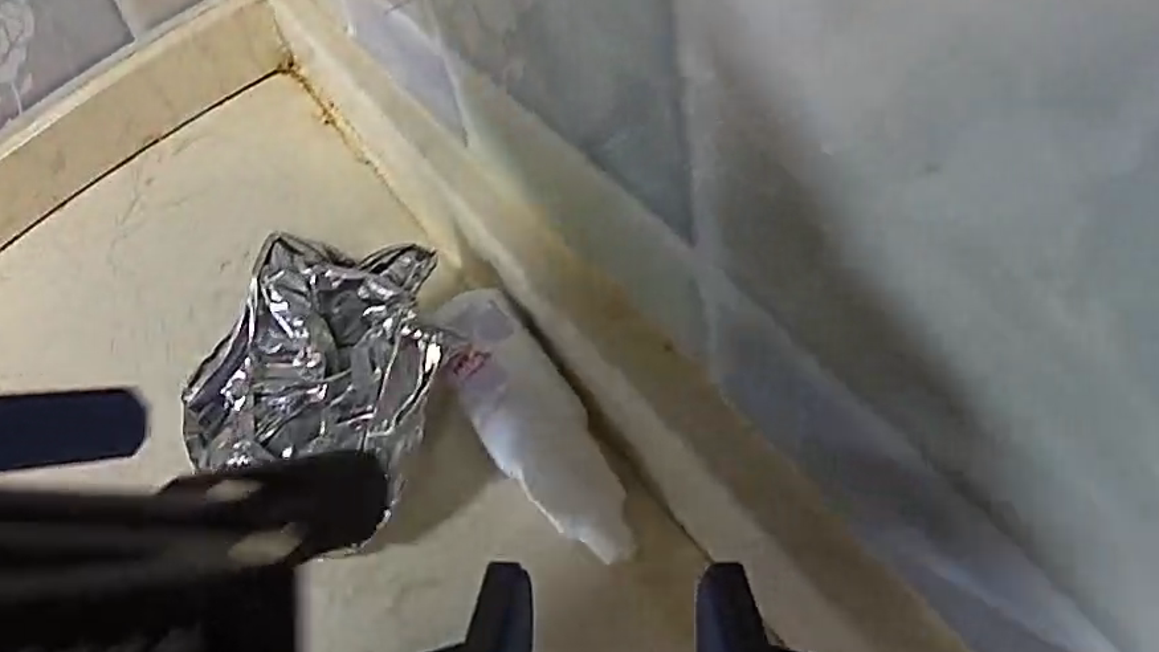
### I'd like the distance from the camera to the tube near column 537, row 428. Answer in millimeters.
186 mm.

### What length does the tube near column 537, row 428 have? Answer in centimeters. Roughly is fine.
About 7 cm, I think.

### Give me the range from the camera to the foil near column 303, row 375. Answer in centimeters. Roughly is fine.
Its depth is about 18 cm.

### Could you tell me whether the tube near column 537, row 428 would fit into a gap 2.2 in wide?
yes

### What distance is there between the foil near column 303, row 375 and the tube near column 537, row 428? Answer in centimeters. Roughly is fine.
Close to 6 cm.

